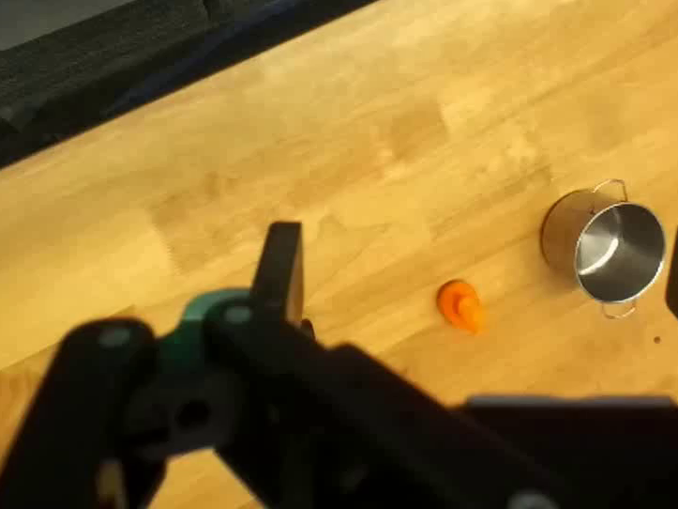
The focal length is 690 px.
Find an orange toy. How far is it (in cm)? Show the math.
Position in the image: (460, 308)
Opposite edges: (442, 286), (482, 327)
Size in the image = √((482 - 442)² + (327 - 286)²) = 57 px
Real size ≈ 5.3 cm
Distance = focal length × real size / size in the image = 690 × 5.3 / 57 = 64.2 cm
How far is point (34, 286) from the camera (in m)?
0.567
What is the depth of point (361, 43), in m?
0.594
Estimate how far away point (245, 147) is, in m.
0.586
